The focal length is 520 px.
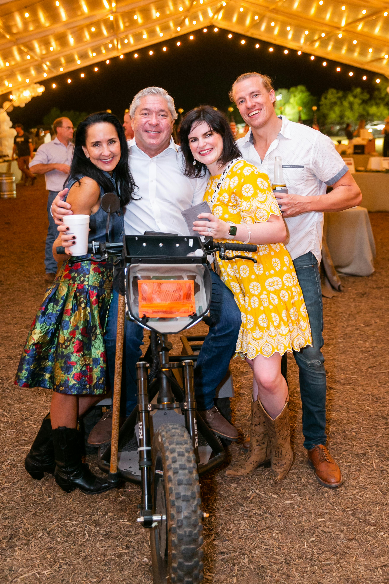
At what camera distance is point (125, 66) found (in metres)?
24.2

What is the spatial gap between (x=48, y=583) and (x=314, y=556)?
3.24 ft

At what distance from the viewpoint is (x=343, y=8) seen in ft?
44.3

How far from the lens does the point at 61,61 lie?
1875 cm

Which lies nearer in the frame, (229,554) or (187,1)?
(229,554)

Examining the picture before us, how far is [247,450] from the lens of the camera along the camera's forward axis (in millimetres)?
2715

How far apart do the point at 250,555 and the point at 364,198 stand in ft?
33.0

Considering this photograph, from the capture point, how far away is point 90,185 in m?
2.18

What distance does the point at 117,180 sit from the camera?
96.7 inches

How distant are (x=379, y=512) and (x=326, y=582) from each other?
508 millimetres

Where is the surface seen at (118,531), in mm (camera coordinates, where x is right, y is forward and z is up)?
(-313, 2152, -987)

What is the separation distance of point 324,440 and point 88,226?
5.18 ft

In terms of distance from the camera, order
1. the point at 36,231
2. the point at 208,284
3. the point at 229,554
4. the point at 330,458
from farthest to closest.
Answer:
the point at 36,231
the point at 330,458
the point at 229,554
the point at 208,284

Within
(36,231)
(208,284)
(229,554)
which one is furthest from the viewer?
(36,231)

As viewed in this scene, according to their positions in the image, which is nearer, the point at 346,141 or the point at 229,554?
the point at 229,554

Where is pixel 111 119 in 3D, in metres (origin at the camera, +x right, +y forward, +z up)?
(-0.37, 2.31, 0.76)

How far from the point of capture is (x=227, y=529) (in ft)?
7.07

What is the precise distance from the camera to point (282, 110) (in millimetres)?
19406

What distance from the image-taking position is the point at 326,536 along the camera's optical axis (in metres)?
2.10

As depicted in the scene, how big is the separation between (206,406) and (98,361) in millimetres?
652

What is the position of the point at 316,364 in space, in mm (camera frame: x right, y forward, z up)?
(571, 2439, -338)

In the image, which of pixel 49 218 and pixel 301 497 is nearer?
pixel 301 497

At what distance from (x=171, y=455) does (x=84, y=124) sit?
4.82 ft
